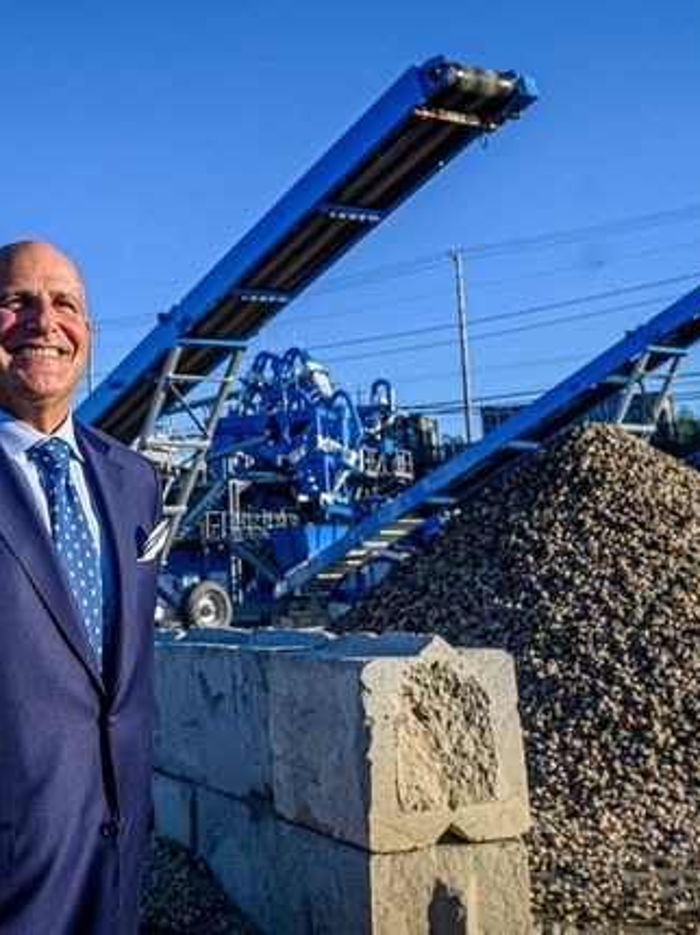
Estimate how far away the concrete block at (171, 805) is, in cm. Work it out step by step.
Endpoints: (174, 776), (174, 842)
Actual size ≈ 29.6 cm
Size in the image = 842 - 776 = 66 px
Focal length ≈ 1040 px
Depth = focal length * actual size / size in the image = 1040 * 29.6 / 66 = 466.4 cm
